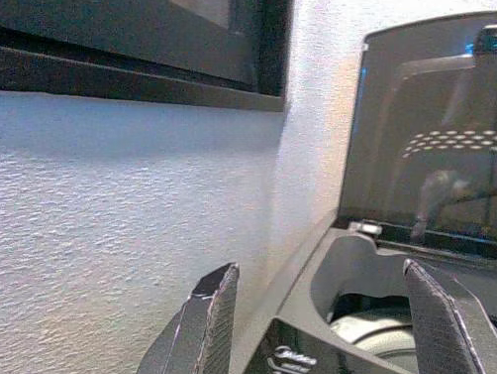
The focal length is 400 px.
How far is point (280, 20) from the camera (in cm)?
63.9
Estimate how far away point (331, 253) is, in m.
0.51
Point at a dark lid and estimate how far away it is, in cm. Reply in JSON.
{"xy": [466, 157], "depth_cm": 52.9}
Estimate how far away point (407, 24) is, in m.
0.51
